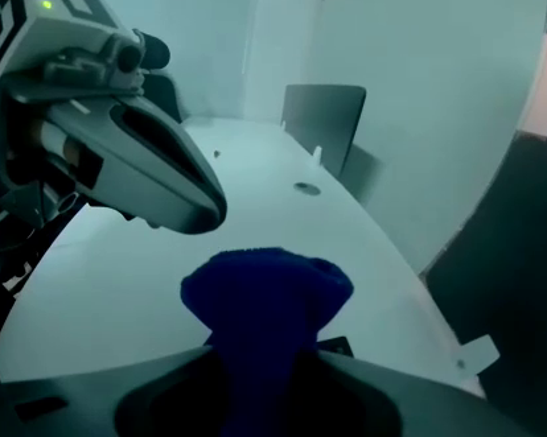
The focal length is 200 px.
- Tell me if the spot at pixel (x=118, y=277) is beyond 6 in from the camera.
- Yes
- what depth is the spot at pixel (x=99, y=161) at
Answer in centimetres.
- About 6.8 cm
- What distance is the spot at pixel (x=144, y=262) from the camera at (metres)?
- About 0.235 m
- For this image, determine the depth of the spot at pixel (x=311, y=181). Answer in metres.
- About 0.538 m
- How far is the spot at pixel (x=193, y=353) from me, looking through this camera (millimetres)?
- About 72 mm
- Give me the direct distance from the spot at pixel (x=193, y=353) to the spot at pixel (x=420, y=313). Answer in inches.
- About 11.9 in
